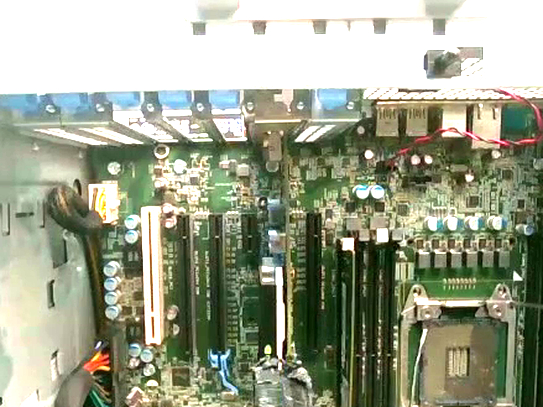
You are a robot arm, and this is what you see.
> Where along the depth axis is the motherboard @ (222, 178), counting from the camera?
310 mm
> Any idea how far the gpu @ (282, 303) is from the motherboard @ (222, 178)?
102 mm
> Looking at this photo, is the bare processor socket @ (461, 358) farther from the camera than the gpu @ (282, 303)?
yes
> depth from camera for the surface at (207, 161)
309 mm
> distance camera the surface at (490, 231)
317 mm
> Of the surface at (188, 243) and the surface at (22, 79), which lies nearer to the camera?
the surface at (22, 79)
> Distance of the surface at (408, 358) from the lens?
316 mm
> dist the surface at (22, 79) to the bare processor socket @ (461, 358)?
297 mm
